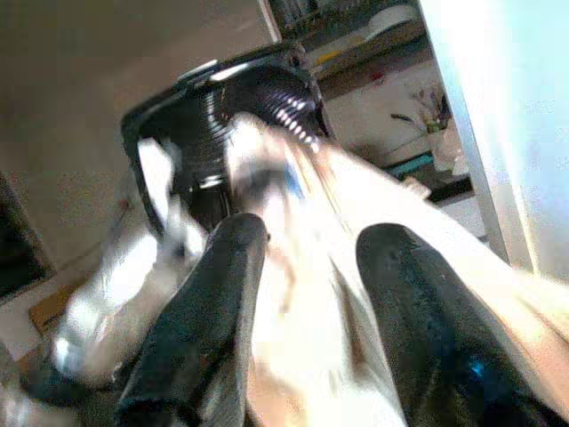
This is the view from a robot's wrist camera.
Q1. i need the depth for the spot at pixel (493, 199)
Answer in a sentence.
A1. The camera's distance to the spot at pixel (493, 199) comes out to 32.7 centimetres.

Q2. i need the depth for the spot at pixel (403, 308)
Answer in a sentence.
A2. The camera's distance to the spot at pixel (403, 308) comes out to 7.0 centimetres.

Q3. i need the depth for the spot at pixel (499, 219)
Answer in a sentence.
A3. The camera's distance to the spot at pixel (499, 219) comes out to 32.8 centimetres.

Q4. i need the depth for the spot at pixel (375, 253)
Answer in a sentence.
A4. The camera's distance to the spot at pixel (375, 253) comes out to 8.6 centimetres.

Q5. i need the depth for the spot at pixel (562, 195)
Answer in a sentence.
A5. The camera's distance to the spot at pixel (562, 195) comes out to 24.8 centimetres.

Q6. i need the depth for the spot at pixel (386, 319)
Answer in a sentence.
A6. The camera's distance to the spot at pixel (386, 319) comes out to 7.7 centimetres.

